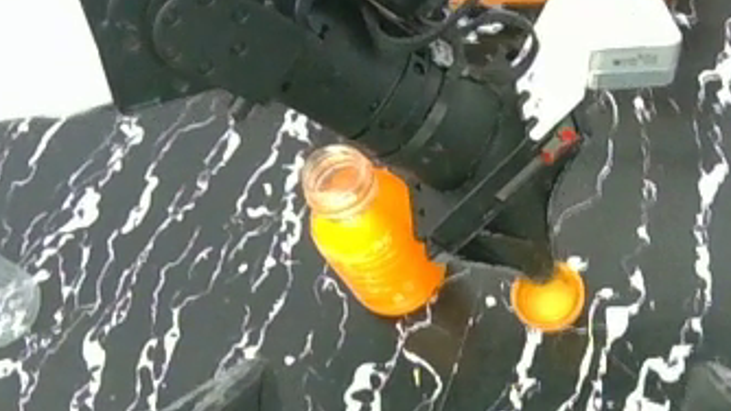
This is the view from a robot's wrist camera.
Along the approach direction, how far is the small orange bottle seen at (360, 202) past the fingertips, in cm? approximately 25.0 cm
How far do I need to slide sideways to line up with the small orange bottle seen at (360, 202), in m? left 0.065 m
